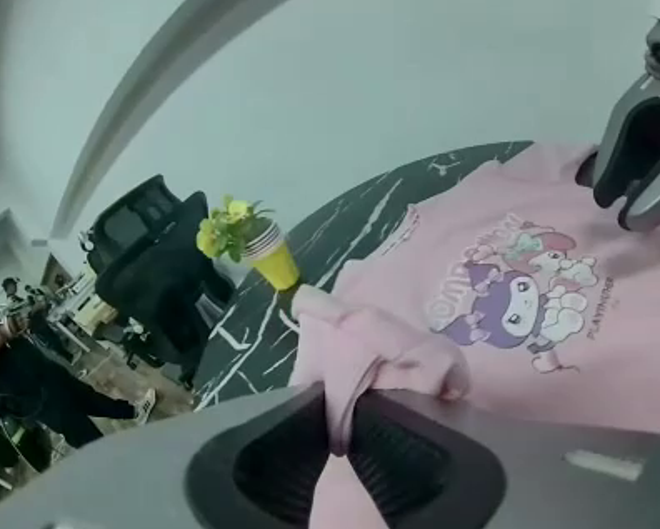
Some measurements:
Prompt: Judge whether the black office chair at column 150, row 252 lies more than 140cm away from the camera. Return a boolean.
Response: False

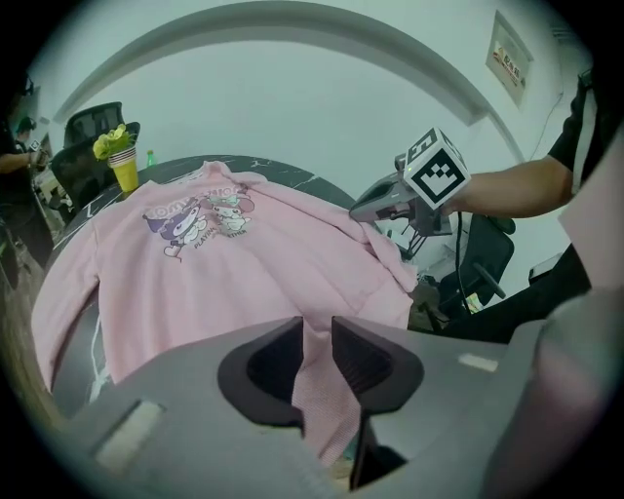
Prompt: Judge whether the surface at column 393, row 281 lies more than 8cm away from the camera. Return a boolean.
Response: True

